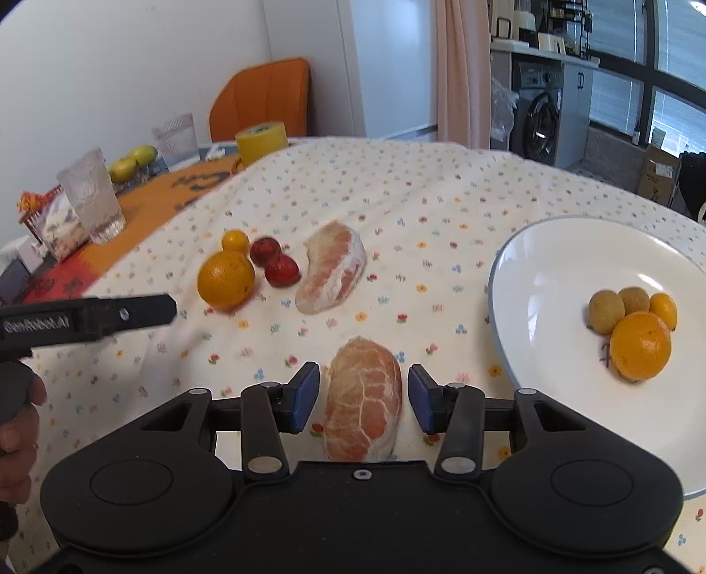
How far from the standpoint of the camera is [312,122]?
1.035 meters

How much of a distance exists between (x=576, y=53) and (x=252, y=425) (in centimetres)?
267.9

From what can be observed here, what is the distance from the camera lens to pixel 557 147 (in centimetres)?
164.3

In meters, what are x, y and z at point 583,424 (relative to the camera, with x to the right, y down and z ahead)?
(0.054, 0.033, 0.063)

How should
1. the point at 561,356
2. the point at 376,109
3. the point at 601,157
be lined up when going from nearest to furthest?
the point at 561,356 → the point at 376,109 → the point at 601,157

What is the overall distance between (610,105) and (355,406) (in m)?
2.837

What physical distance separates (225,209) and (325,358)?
0.213 metres

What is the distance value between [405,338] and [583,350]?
0.111 meters

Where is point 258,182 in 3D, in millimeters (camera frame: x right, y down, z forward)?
(-123, -130, 360)

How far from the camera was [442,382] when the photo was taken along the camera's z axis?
168 millimetres

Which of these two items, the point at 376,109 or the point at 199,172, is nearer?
the point at 199,172

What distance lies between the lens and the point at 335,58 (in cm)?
78.9

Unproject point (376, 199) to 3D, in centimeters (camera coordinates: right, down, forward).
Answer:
(1.3, -9.3, 32.2)

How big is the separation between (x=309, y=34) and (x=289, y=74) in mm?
154

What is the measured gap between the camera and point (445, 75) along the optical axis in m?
0.917

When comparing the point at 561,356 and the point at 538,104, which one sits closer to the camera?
the point at 561,356

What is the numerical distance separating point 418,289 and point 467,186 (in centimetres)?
17.1

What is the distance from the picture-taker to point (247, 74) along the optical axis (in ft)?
3.177

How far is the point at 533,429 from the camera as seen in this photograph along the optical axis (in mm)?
65

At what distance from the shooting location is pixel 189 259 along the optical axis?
26.8 cm

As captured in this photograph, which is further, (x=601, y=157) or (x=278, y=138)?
(x=601, y=157)

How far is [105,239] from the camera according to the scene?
35.1 centimetres

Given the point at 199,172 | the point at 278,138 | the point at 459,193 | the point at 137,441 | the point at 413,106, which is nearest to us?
the point at 137,441
